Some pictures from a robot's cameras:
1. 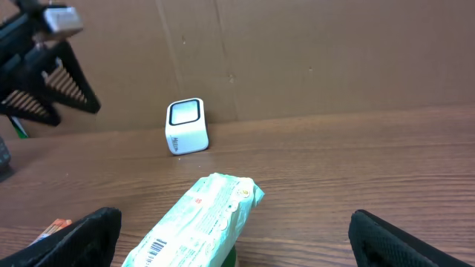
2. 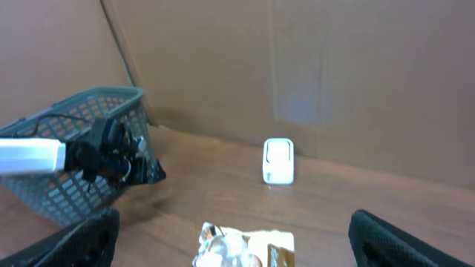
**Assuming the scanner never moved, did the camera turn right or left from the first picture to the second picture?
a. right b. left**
b.

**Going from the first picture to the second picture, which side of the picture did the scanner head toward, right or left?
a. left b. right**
b.

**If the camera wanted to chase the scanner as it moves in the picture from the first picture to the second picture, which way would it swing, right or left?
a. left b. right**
b.

